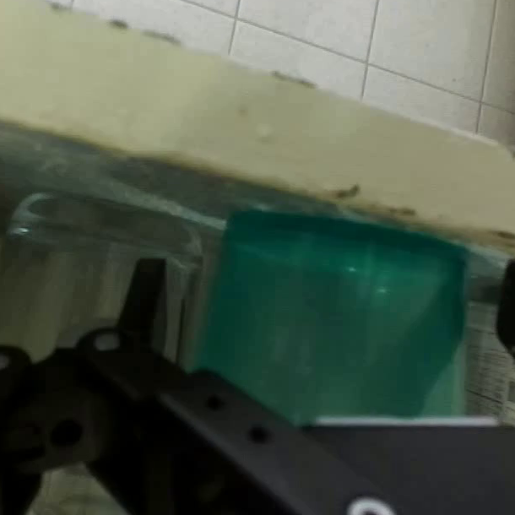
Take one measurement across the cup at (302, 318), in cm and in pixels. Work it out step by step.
Physical span ≈ 6.2 cm
Edge pixels: (206, 311), (465, 330)
Apparent span = √((465 − 206)² + (330 − 311)²) = 260 px
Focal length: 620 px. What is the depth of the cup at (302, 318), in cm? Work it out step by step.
Distance from the camera = focal length × physical span / apparent span = 620 × 6.2 / 260 = 14.8 cm
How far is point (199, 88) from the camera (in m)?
0.110
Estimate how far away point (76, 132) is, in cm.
10.3
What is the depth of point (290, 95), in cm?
11.6
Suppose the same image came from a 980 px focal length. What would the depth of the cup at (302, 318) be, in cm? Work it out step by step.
Distance from the camera = focal length × physical span / apparent span = 980 × 6.2 / 260 = 23.4 cm
